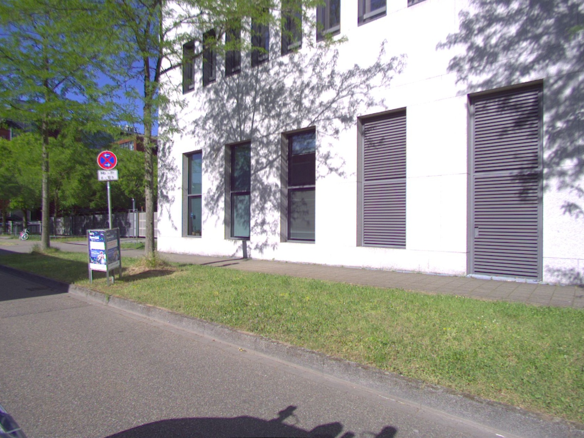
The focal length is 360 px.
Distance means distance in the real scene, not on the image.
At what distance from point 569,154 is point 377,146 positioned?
14.6 feet

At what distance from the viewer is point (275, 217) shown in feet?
42.3

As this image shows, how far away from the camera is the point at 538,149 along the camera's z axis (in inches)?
334

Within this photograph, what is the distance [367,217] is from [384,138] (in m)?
2.28

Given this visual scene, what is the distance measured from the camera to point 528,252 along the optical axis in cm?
853

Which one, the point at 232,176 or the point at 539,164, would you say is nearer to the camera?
the point at 539,164

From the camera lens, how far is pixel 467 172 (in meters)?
9.10

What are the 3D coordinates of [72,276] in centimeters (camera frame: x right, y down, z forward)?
(-588, 149, 946)

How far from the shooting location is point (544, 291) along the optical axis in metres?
7.12

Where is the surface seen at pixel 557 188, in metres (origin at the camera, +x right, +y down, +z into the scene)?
(5.59, -0.62, 7.99)

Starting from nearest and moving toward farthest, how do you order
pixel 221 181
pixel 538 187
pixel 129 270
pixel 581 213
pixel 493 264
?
pixel 581 213, pixel 538 187, pixel 493 264, pixel 129 270, pixel 221 181

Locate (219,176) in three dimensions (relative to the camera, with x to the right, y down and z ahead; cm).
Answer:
(-302, -169, 1487)

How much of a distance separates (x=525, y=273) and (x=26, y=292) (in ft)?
37.9

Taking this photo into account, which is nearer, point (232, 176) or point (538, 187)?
point (538, 187)

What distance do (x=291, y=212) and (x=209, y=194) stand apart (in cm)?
407

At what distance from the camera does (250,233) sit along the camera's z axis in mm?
13631

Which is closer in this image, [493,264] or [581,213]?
[581,213]

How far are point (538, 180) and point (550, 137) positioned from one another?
903mm

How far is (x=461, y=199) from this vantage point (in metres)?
9.14

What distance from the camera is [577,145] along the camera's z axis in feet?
25.6

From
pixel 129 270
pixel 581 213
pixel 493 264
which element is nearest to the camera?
pixel 581 213

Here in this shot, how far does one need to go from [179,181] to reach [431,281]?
12.2 metres

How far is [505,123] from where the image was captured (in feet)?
29.1
